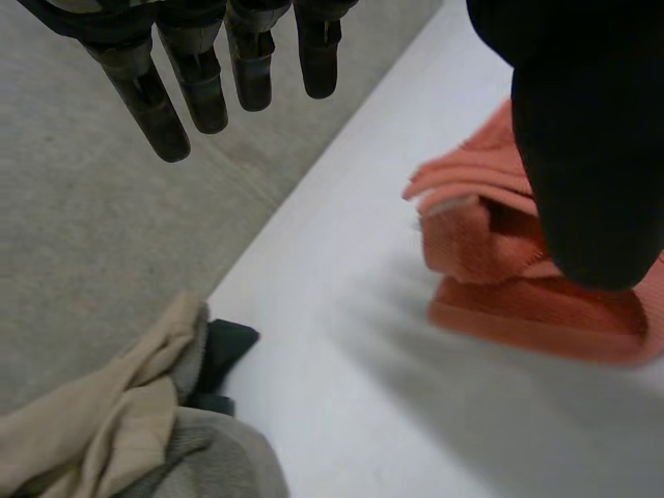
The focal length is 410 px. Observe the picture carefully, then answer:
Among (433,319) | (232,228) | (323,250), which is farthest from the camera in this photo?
(232,228)

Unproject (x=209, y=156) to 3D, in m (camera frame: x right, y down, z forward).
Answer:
(-0.198, -0.154, 0.650)

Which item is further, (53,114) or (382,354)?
(53,114)

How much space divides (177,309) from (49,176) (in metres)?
0.342

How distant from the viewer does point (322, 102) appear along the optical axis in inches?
27.94

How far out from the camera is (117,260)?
0.621 meters

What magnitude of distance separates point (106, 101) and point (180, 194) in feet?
0.537

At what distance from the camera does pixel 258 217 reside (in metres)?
0.699

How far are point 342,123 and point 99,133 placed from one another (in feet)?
1.280

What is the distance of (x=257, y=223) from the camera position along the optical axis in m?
0.700

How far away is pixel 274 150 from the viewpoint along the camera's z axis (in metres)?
0.692

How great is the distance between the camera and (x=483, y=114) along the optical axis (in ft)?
1.237

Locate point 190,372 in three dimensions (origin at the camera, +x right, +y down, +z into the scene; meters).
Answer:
(-0.128, 0.108, 0.364)

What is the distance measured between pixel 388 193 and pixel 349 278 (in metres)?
0.107

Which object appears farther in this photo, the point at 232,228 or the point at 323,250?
the point at 232,228

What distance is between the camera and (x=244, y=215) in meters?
0.689

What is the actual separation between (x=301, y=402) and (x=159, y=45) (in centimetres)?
55.9

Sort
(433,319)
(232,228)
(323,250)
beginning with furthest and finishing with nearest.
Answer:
1. (232,228)
2. (323,250)
3. (433,319)

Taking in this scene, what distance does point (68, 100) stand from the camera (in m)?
0.562

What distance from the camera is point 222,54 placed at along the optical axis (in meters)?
0.631

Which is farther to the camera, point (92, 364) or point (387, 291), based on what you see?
point (92, 364)

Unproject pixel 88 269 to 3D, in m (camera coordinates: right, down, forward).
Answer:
(-0.366, 0.025, 0.606)

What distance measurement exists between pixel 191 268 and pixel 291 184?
0.722ft
